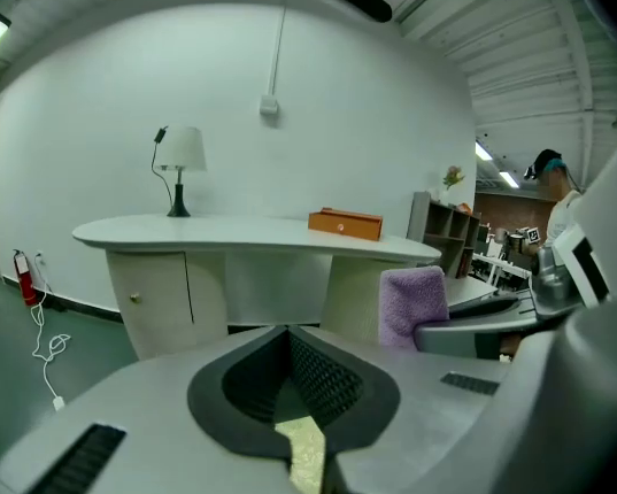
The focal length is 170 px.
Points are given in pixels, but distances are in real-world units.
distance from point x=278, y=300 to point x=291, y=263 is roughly twenty-four centimetres
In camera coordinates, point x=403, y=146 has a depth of ninety-six centimetres.
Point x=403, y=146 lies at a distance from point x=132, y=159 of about one hundred fifty-seven centimetres.
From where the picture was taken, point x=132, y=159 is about fifty-six centimetres away.
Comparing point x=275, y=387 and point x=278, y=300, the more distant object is point x=278, y=300.
